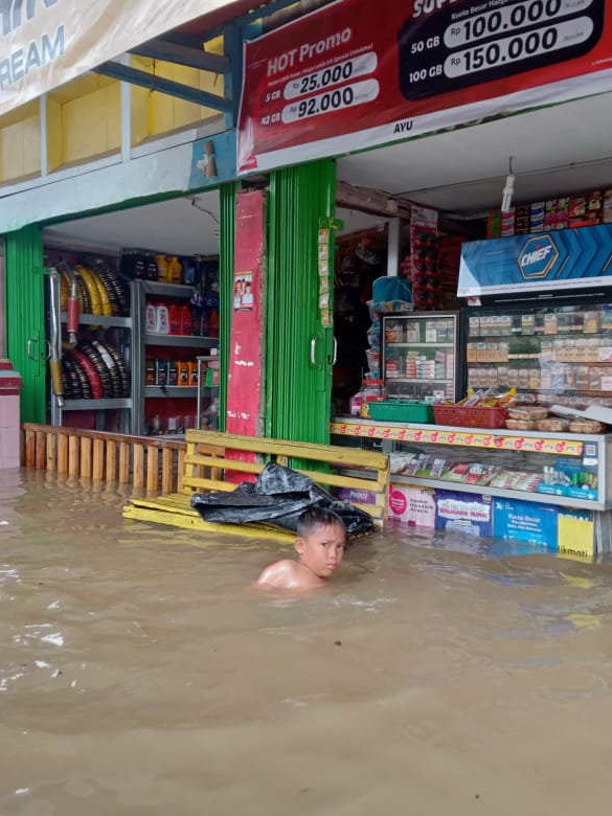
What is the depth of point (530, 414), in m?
5.426
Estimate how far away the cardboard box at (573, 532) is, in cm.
519.1
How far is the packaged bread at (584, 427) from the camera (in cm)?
514.1
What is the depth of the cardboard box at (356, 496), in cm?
628.1
